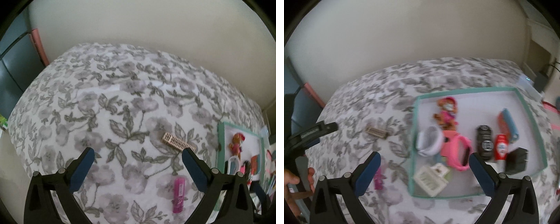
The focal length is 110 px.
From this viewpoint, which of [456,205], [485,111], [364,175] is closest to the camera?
[364,175]

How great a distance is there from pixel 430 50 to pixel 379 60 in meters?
0.300

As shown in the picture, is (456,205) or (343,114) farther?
(343,114)

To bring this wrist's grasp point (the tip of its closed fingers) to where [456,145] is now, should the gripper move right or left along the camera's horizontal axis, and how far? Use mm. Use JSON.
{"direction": "right", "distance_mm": 58}

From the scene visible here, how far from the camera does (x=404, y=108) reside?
0.301m

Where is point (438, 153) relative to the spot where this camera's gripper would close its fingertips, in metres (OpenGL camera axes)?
(0.025, -0.021, -0.057)

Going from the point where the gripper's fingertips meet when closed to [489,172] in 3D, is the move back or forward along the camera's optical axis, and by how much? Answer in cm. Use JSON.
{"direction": "back", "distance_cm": 6.3}

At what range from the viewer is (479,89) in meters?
0.238

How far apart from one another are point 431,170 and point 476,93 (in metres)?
0.215

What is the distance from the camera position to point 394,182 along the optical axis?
0.629 feet

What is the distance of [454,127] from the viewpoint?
0.678 ft

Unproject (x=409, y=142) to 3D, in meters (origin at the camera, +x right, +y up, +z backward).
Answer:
(-0.033, -0.047, -0.239)

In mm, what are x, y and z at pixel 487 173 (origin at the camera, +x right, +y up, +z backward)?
(50, -41, -67)

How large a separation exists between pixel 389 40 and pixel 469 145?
22.65 inches

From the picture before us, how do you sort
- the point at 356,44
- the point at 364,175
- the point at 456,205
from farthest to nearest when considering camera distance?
1. the point at 356,44
2. the point at 456,205
3. the point at 364,175

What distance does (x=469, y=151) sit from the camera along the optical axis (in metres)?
0.177

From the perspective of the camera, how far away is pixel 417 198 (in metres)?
0.165

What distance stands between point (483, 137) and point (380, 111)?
300 millimetres

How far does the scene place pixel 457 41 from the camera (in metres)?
0.368

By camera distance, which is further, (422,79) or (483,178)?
(422,79)

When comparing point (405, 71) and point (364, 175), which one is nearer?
point (364, 175)

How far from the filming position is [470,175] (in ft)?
0.535

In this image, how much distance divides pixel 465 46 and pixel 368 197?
2.137ft

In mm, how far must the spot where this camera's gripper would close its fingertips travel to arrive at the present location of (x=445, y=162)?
68

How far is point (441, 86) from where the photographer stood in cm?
31.3

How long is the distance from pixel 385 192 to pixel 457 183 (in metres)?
0.150

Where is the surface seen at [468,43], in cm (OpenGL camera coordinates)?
(20.5, 36.0, -36.1)
